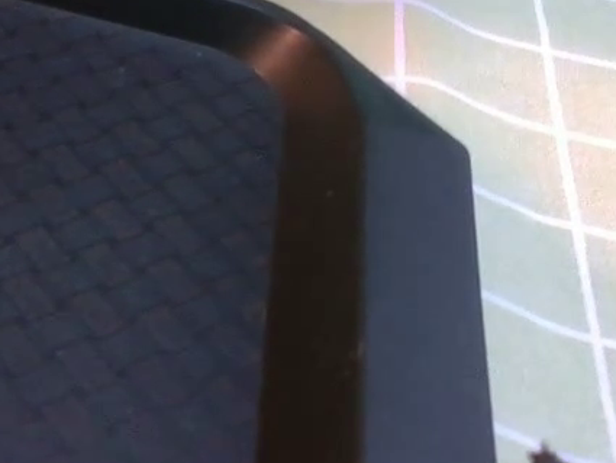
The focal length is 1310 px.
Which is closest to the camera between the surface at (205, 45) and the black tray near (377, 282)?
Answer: the black tray near (377, 282)
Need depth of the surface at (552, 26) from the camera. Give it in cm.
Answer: approximately 41 centimeters
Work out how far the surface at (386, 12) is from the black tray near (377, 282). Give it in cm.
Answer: approximately 15 centimeters
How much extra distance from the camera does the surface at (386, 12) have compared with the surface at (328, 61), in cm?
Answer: approximately 7 centimeters
